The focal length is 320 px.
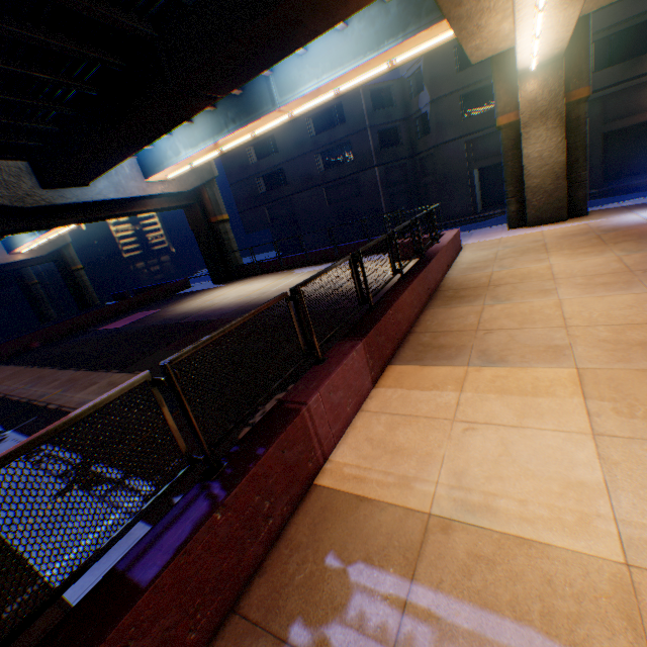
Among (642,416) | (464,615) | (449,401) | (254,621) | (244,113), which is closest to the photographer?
(464,615)

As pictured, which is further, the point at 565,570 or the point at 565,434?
the point at 565,434

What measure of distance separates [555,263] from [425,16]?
885 cm

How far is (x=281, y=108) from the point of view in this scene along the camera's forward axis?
13.8 metres

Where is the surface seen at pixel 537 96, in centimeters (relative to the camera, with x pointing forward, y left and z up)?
(1305, -862, 915)

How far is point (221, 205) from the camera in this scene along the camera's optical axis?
982 inches

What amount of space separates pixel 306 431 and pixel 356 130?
29.4m

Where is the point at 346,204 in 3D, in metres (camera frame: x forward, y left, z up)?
(30.42, -2.14, 11.17)

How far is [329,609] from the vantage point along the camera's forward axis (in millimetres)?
2789

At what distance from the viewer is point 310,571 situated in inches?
123

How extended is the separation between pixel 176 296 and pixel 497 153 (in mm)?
26970

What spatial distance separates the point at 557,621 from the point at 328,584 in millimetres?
1785

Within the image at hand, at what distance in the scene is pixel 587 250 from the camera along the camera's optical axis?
9828 millimetres

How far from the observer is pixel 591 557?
2637 mm

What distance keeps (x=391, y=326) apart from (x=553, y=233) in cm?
1052

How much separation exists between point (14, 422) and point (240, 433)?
810 cm

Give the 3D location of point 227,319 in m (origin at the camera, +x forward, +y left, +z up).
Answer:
(13.83, 4.08, 0.15)

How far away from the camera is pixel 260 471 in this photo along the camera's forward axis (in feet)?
11.1

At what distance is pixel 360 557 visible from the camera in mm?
3125

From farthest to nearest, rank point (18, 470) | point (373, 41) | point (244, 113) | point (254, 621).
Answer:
point (244, 113)
point (373, 41)
point (18, 470)
point (254, 621)

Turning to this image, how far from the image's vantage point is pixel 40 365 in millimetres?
15305

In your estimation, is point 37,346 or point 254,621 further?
point 37,346

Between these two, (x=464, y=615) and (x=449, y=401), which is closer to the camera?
(x=464, y=615)
